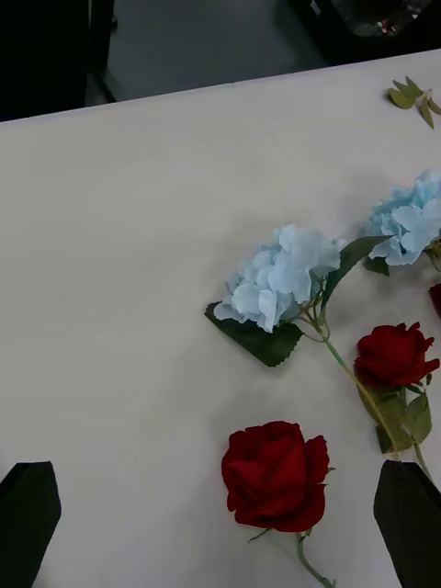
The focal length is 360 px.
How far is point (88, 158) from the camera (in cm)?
37.1
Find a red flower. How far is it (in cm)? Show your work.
Location: (275, 473)
Edge pixels: (221, 470), (324, 481)
Size in pixels = sqrt((324 - 221)**2 + (481 - 470)**2) = 104 px
Actual size ~ 8.3 cm
Depth = focal length * actual size / size in pixels = 360 * 8.3 / 104 = 28.7 cm
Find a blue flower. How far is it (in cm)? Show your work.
Location: (280, 276)
Edge pixels: (240, 322), (321, 234)
Size in pixels = sqrt((321 - 240)**2 + (322 - 234)**2) = 120 px
Actual size ~ 11.1 cm
Depth = focal length * actual size / size in pixels = 360 * 11.1 / 120 = 33.3 cm
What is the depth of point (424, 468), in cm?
39.4
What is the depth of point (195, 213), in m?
0.40
